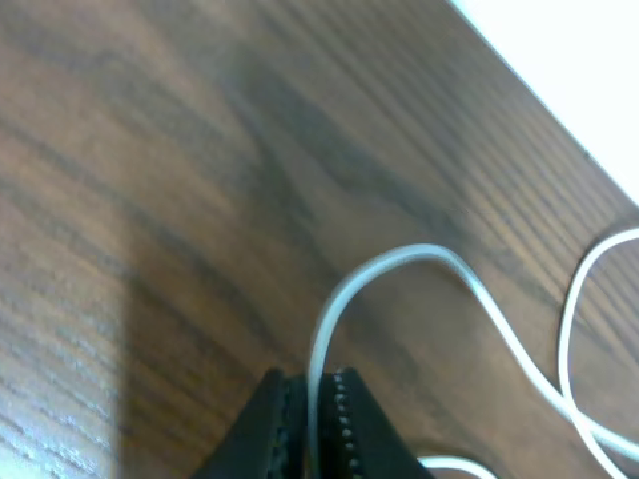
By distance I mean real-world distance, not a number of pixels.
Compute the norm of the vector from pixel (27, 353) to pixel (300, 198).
approximately 8.5 centimeters

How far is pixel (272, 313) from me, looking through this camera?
approximately 13.0 centimeters

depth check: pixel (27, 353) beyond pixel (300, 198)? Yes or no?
no

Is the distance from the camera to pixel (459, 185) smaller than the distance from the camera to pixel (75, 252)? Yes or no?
no

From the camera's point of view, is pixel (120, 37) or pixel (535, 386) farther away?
pixel (535, 386)

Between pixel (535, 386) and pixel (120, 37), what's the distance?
approximately 18.4 centimeters

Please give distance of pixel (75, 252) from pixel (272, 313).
approximately 5.7 centimeters

